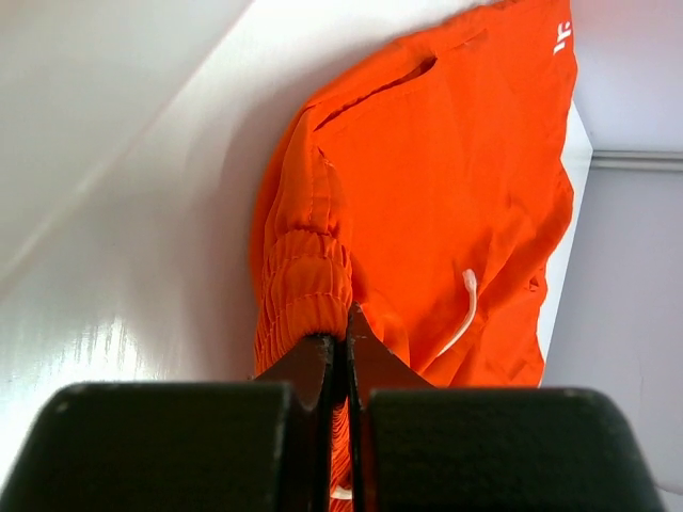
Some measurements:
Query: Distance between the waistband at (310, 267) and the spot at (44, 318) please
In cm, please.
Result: 8.2 centimetres.
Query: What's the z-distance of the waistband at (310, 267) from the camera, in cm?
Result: 13.1 centimetres.
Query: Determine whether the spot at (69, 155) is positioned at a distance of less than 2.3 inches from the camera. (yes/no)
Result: No.
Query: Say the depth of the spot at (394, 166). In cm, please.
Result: 25.7 centimetres.
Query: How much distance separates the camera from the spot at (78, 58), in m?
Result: 0.115 metres.
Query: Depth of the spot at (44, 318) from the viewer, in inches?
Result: 4.8 inches.
